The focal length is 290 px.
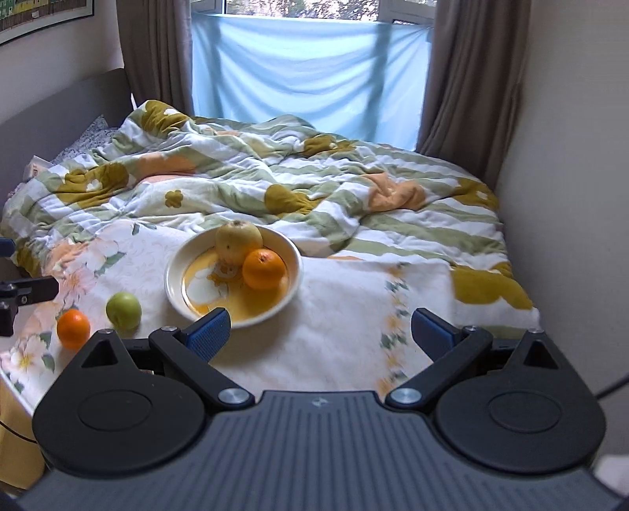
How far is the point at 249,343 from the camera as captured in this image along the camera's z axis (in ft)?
1.11

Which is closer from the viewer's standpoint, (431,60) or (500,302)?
(500,302)

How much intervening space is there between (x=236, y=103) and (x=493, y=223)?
1.43 m

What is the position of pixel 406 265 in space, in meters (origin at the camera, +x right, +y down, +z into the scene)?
(0.140, 0.037, 0.452)

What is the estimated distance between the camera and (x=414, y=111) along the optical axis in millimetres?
1360

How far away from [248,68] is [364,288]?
1453mm

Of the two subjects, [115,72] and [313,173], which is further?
[115,72]

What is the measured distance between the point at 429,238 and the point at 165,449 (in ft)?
2.76

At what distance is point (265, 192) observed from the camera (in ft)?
2.74

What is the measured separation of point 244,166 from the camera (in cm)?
97.4

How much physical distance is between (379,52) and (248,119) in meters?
0.81

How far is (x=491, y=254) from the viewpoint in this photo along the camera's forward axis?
73.3cm

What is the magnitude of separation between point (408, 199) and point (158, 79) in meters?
1.43

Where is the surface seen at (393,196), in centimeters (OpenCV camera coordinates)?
(23.8, -14.2, 90.2)

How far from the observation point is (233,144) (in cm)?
100.8

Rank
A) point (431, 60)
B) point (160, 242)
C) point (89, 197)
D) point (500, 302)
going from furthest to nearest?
point (431, 60) > point (89, 197) > point (500, 302) > point (160, 242)

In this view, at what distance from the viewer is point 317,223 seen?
0.71 metres

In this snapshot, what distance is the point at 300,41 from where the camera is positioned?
1.23 meters

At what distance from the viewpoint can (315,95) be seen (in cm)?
140.4

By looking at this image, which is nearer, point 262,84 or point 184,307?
point 184,307

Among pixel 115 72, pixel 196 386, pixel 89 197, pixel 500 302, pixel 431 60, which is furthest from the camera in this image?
pixel 115 72

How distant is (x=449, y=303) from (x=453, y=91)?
3.574 ft

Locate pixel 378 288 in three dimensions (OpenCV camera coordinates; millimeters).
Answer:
(89, 68, 421)
